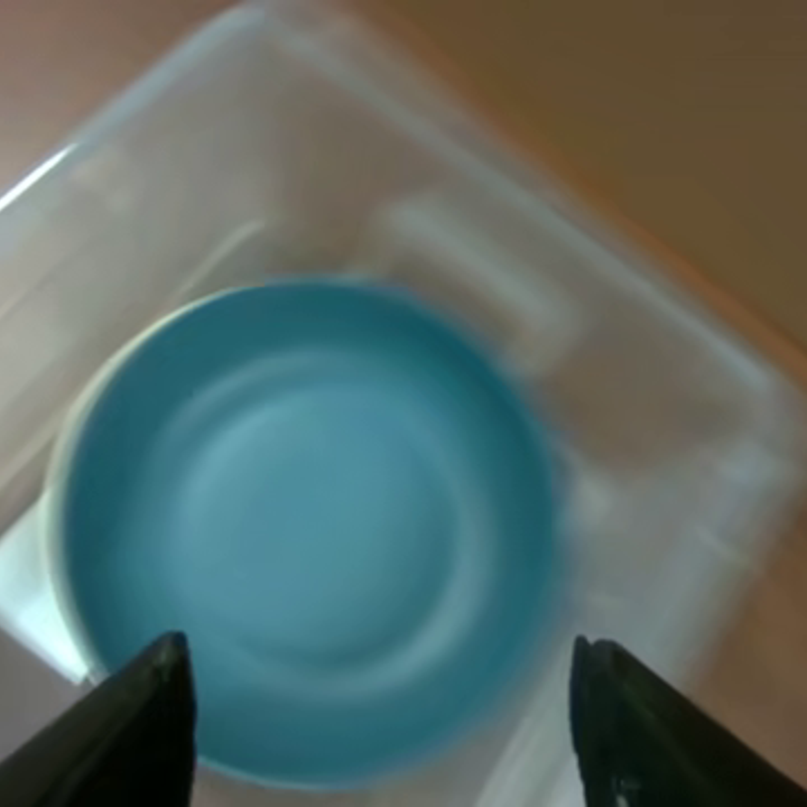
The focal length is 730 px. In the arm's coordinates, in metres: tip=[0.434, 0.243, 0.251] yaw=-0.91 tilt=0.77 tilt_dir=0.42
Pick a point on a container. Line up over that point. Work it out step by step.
Container: pixel (281, 160)
Spot straight below the gripper: (277, 644)
Gap right in the picture ~ -0.013 m
Gap up in the picture ~ 0.258 m
Picture right, in the arm's axes = (cos(yaw), sin(yaw)) = (cos(-0.91), sin(-0.91)) = (0.614, -0.790)
Picture up, in the arm's axes = (-sin(yaw), cos(yaw)) = (0.790, 0.614)
Move = gap right * picture right + gap up * picture up = -0.013 * (0.614, -0.790) + 0.258 * (0.790, 0.614) = (0.196, 0.169) m
Target = tip + move = (0.434, 0.243) + (0.196, 0.169) = (0.630, 0.412) m
Length of the move = sqrt(0.196**2 + 0.169**2) = 0.259 m
Lined up before the move (within 0.02 m)? 0.259 >= 0.02, so no
